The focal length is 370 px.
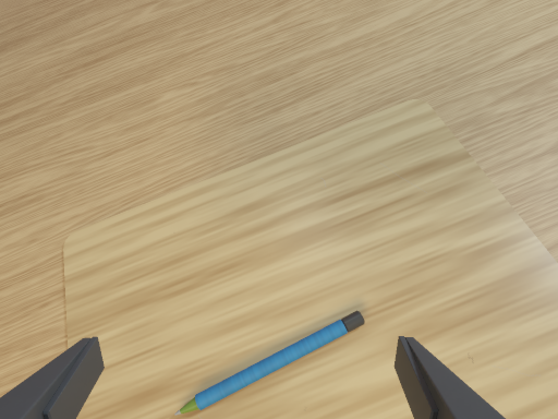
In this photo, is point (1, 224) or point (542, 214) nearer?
point (542, 214)

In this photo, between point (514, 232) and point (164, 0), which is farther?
point (164, 0)

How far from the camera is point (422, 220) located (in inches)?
10.17

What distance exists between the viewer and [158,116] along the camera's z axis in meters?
0.355

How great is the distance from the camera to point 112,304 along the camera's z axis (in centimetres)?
26.7

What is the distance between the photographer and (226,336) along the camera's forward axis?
0.796 ft

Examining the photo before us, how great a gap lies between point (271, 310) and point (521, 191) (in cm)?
19.0

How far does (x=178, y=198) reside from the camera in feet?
0.992

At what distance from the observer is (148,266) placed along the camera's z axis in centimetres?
27.7

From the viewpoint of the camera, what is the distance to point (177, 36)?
1.346 feet

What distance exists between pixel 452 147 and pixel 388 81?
0.087m

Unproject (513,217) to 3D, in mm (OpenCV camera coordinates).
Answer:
(156, 5, 249)

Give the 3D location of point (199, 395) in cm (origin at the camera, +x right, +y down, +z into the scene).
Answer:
(-4.6, 10.9, 22.0)

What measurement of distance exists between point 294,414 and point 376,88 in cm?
26.0

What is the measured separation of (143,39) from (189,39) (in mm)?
57

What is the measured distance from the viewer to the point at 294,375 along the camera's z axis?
0.737 feet

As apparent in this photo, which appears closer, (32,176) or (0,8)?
(32,176)
